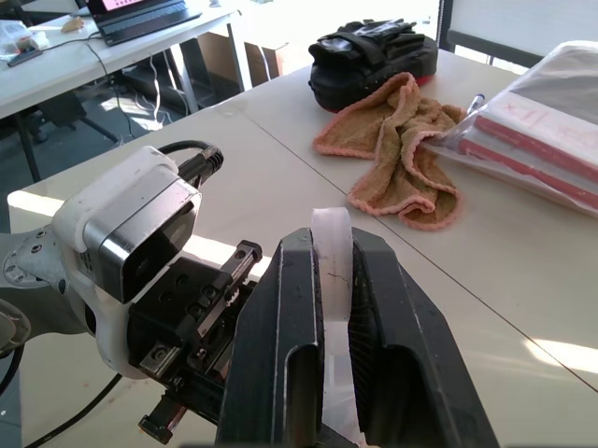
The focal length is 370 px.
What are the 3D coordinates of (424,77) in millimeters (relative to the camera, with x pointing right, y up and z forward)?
(221, 248, 621)

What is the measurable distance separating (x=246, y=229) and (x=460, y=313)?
248 mm

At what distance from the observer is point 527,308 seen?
322mm

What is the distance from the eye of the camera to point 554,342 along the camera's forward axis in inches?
11.72

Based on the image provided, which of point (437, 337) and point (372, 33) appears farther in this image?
point (372, 33)

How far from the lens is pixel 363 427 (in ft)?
0.237

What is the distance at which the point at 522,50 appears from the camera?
822 mm

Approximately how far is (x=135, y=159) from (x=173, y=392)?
9.7cm

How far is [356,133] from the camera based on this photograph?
1.730 ft

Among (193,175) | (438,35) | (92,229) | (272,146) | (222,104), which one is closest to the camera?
(92,229)

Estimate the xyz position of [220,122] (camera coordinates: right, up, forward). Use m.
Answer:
(-0.126, 0.175, 0.634)

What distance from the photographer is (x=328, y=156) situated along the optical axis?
0.521 metres

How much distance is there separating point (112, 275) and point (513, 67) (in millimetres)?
992

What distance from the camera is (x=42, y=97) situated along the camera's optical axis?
1.056 metres

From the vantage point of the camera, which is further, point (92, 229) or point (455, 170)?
point (455, 170)

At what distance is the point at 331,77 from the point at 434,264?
356 mm

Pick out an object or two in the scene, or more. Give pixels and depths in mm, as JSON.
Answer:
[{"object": "white plunger", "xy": [331, 252], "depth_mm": 86}]

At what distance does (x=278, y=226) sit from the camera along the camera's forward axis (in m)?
0.439
